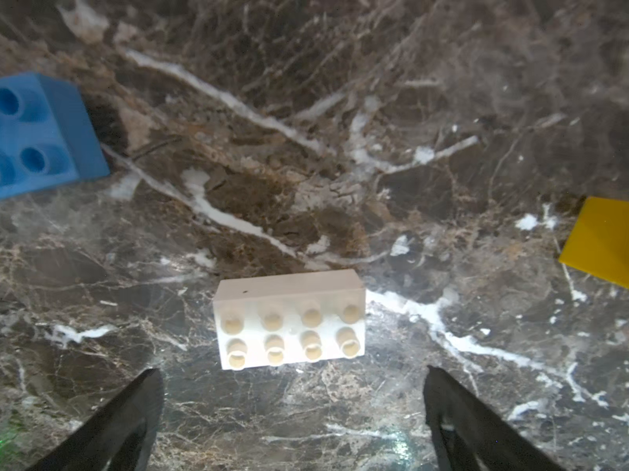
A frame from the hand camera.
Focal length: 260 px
Would you say the point at (319,435) sits under 300 millimeters away from the camera? (Y/N)
Answer: Y
Estimate how far from the lens the point at (374,372) is.
Answer: 149 millimeters
How far does the camera sit from the point at (85,60)?
Answer: 90 millimeters
Of the two, the point at (563,375) and the point at (328,194), which one is farther back?
Answer: the point at (563,375)
Find out if the point at (183,277) is farther than 60 millimeters from the camera
(Y/N)
Answer: Y
the camera and the point at (11,261) less than 200 millimeters apart? (Y/N)
Answer: Y
